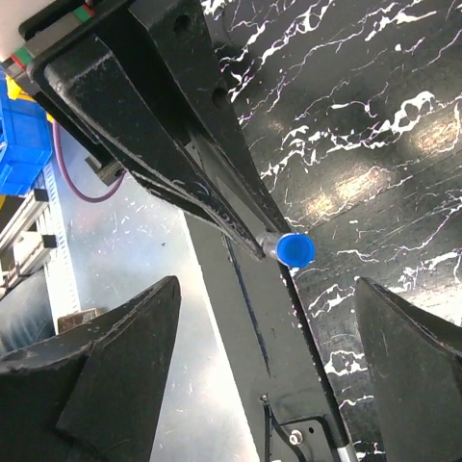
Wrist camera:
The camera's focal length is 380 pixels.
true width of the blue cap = 0.5 inches.
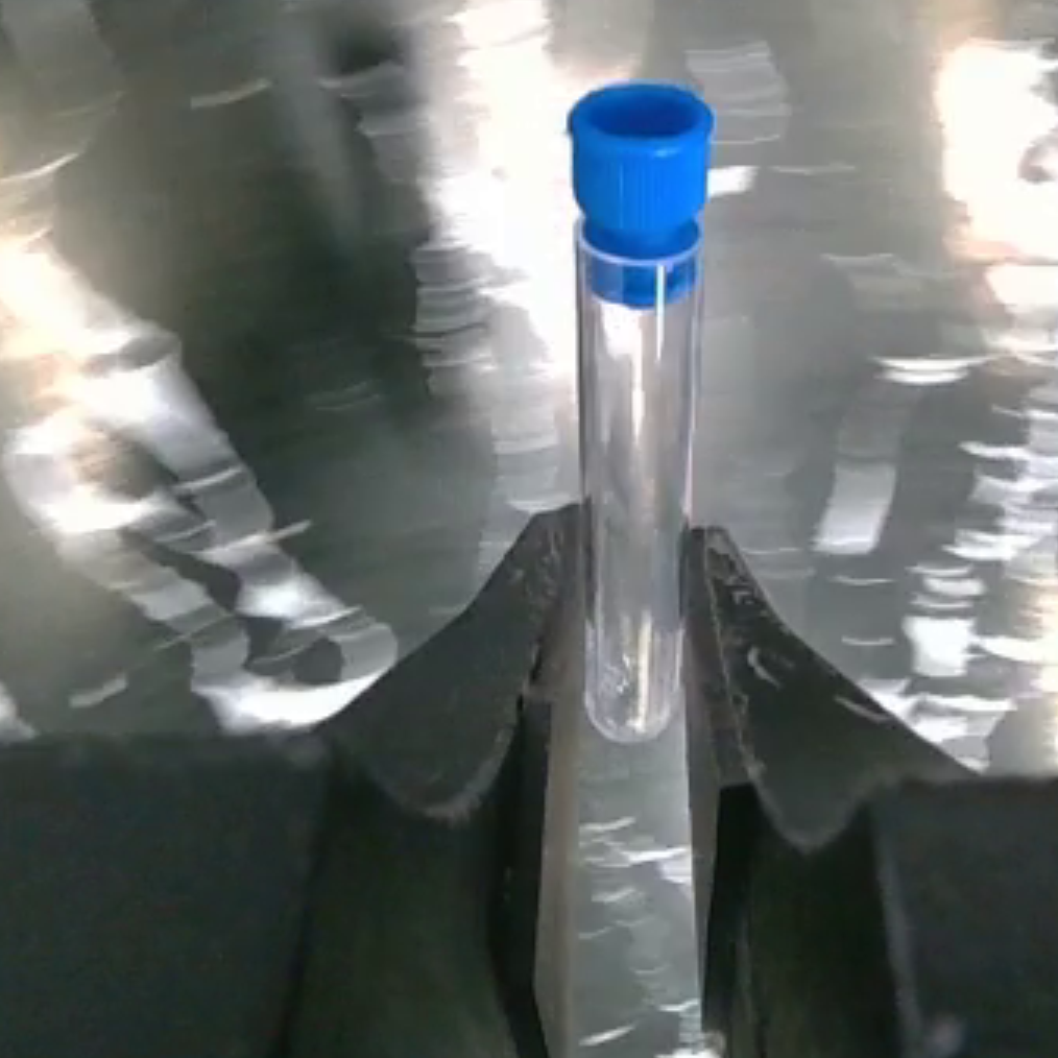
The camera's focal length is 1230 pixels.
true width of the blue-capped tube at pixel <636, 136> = 0.5 inches.
